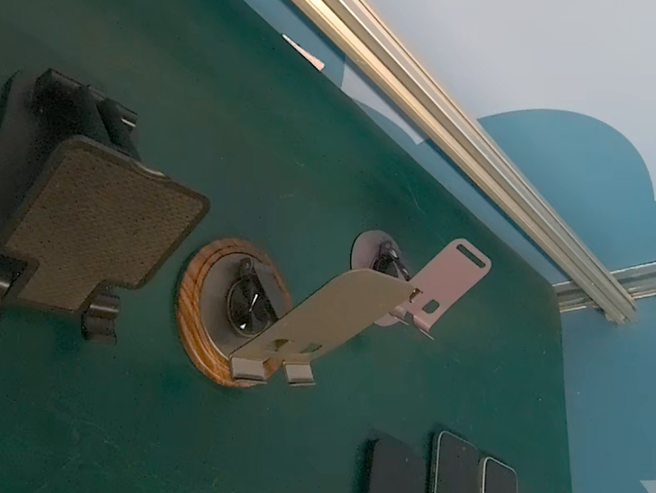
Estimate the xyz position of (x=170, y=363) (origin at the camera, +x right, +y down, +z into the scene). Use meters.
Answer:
(-0.091, 0.065, 0.335)

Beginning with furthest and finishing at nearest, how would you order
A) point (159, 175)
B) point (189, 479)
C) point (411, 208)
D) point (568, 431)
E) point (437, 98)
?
point (568, 431)
point (411, 208)
point (437, 98)
point (189, 479)
point (159, 175)

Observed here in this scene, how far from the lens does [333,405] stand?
1.402 ft

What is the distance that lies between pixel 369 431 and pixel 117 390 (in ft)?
0.708

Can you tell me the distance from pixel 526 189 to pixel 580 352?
354 millimetres

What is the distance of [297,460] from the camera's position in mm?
388

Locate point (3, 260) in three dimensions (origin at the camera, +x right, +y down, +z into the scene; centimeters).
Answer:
(-13.7, 0.6, 24.8)

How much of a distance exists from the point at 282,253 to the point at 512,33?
26.0 centimetres

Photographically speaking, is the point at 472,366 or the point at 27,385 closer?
the point at 27,385

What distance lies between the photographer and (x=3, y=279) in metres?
0.255

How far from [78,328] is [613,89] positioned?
0.478 m

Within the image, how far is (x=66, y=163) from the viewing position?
0.220m

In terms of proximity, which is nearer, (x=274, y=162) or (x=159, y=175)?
(x=159, y=175)

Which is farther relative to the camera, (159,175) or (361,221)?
(361,221)

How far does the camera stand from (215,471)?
1.117 ft

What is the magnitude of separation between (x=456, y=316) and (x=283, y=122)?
0.274 m

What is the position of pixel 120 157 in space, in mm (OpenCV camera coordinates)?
(-81, -32, 226)

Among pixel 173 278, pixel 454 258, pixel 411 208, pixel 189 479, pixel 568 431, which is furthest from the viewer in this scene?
pixel 568 431

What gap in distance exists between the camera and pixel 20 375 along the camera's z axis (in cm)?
27.7

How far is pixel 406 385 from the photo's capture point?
1.637 feet

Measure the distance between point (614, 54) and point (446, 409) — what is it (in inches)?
13.29

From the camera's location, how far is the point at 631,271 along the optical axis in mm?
790

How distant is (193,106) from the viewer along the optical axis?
0.389m
